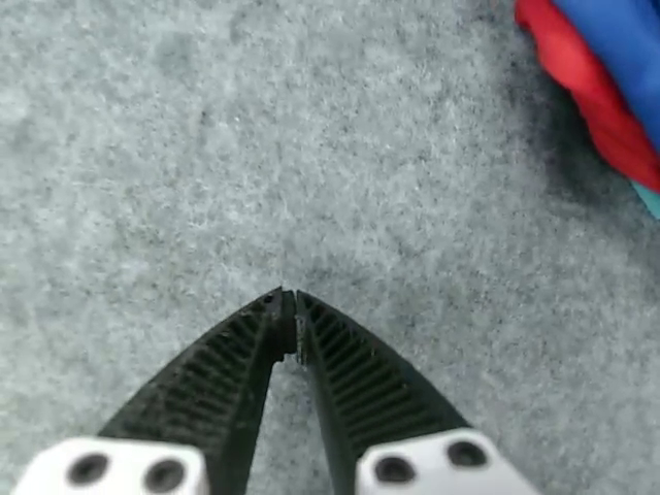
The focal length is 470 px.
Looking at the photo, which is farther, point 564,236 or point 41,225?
point 564,236

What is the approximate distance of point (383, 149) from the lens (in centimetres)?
16.8

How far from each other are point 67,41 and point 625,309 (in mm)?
219

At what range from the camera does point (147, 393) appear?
0.093 m

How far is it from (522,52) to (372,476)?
0.160 m

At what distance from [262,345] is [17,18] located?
13.7 cm

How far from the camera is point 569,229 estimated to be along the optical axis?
175mm

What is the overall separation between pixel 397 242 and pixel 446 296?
2.6 centimetres

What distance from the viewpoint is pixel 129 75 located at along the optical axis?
0.518 feet

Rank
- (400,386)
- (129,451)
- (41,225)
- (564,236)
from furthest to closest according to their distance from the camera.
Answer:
(564,236) → (41,225) → (400,386) → (129,451)

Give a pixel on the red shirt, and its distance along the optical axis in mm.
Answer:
(588, 88), 135 mm

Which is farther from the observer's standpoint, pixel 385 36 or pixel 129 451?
pixel 385 36

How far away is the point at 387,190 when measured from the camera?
167 mm

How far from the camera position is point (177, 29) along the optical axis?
0.160 metres

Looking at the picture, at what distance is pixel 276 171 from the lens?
0.535 feet

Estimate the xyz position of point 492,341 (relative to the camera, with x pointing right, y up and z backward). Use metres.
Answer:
(0.061, -0.037, -0.171)

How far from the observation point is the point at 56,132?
15.4 cm

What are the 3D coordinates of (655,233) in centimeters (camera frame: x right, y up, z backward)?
(12.6, 0.3, -17.8)
